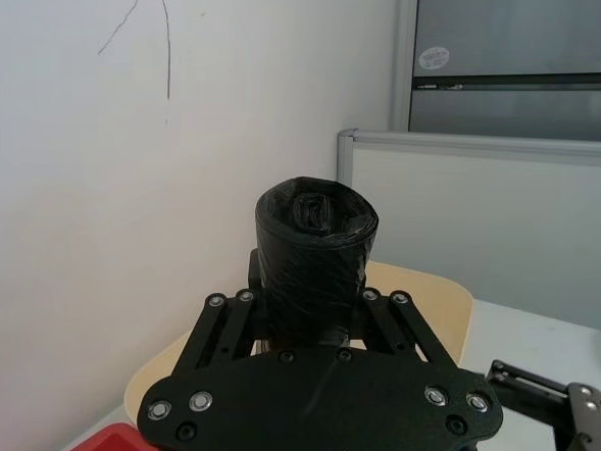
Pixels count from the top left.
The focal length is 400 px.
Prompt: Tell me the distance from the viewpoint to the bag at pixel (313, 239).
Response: Approx. 0.134 m

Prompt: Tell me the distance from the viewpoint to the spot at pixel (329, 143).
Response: Approx. 0.777 m

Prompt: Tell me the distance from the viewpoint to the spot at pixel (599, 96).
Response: Approx. 0.888 m

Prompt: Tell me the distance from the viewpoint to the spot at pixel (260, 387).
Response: Approx. 0.111 m

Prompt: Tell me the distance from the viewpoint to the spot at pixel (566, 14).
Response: Approx. 0.873 m

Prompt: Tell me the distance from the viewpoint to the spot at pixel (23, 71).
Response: Approx. 0.293 m

